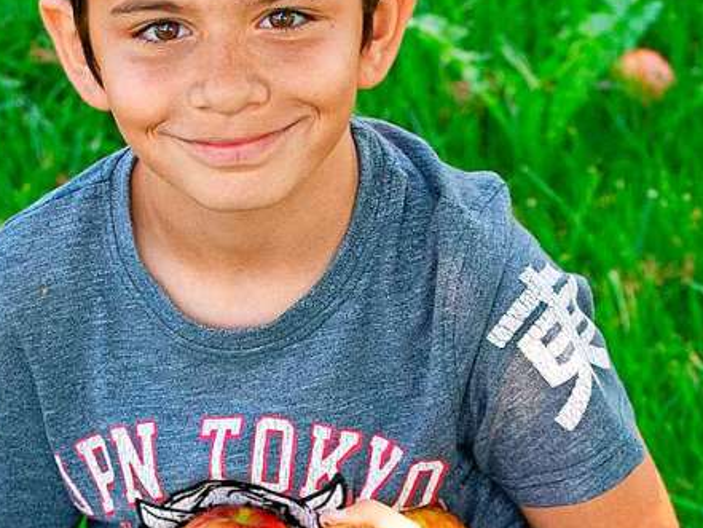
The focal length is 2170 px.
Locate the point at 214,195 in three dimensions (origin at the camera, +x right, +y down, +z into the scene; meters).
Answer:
(-0.13, -0.07, 2.13)

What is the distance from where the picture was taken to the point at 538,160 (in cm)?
380

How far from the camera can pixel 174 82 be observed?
2133 mm

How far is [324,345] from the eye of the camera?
2.22m

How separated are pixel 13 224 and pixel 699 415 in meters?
1.22

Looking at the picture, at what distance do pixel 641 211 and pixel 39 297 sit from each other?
5.18 feet

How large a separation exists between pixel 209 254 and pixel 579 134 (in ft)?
5.74

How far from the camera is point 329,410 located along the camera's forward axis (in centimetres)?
222

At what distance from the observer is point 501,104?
3884 millimetres

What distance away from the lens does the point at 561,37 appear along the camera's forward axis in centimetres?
389

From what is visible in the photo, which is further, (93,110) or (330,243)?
(93,110)

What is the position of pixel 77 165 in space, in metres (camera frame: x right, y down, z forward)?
(-0.49, -0.18, 3.89)

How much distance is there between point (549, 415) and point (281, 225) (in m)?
0.33

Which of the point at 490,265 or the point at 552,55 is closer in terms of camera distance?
the point at 490,265

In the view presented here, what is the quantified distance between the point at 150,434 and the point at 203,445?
60 mm

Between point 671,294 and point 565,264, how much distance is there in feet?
0.60

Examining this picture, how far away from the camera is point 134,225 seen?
232cm

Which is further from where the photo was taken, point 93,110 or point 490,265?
point 93,110

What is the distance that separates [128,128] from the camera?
2182 millimetres

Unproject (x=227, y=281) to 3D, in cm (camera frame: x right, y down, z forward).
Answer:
(-13, 2, 225)

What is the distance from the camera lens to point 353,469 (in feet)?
7.34
